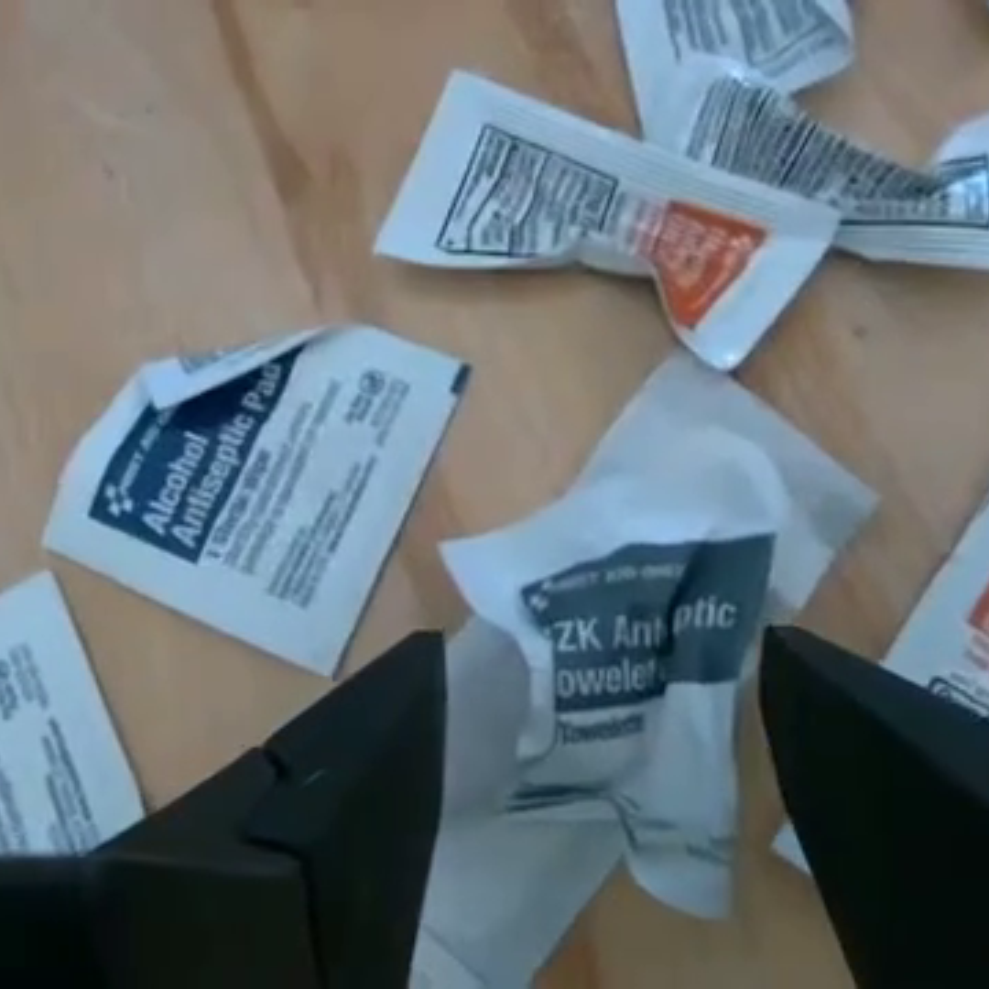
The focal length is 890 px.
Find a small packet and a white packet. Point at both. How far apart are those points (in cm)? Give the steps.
Small packet: pixel (968, 215), depth ≈ 12.0 cm
White packet: pixel (537, 190), depth ≈ 13.3 cm
Offset across the image ≈ 5.9 cm
Depth offset = 13.3 - 12.0 = 1.3 cm
Total distance = √(offset across the image² + depth offset²) = √(5.9² + 1.3²) = 6.0 cm
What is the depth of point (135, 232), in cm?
14.4
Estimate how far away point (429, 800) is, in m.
0.094
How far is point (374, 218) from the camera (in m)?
0.140
